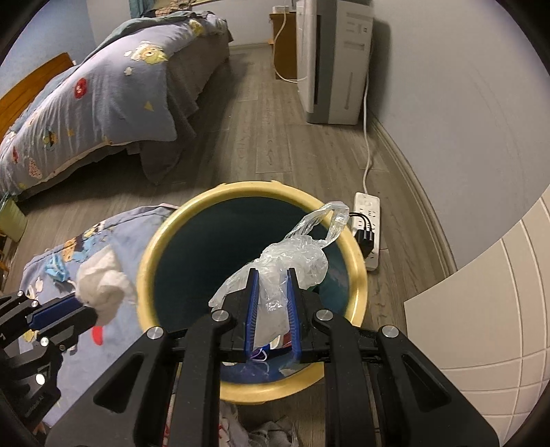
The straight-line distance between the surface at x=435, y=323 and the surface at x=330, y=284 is 10.1 inches.
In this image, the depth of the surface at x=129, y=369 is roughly 1.8 inches.
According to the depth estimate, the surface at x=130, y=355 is 2.0 inches from the camera.
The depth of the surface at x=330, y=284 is 10.6 inches.
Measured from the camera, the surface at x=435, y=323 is 11.0 inches away.
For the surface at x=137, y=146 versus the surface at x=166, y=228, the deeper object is the surface at x=137, y=146.
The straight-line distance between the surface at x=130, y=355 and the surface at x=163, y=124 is 24.6 inches.
